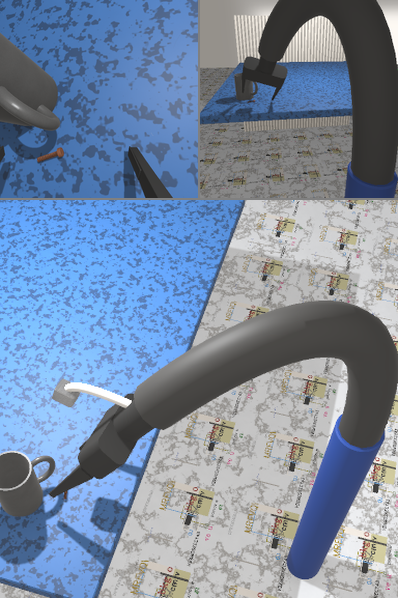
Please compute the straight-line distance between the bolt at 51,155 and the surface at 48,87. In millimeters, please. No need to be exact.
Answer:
70
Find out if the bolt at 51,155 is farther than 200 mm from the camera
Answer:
No.
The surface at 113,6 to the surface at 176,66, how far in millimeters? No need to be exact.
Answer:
107
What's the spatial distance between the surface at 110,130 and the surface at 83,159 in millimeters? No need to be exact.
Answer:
40
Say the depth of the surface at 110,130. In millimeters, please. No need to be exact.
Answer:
162
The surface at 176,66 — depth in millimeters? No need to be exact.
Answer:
168
